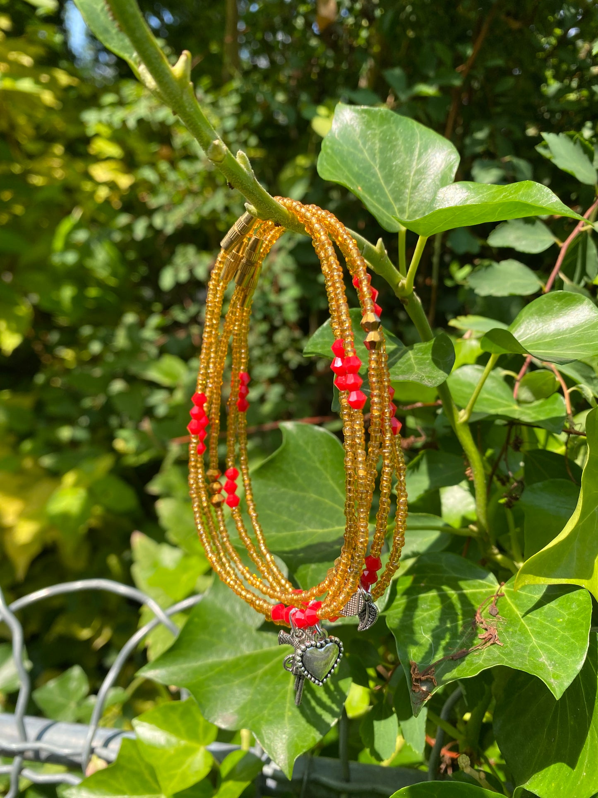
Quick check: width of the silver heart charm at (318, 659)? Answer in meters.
0.012
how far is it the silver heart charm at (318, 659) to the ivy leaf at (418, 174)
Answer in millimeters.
118
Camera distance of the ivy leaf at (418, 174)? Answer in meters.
0.177
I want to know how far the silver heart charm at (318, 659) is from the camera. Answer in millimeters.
163
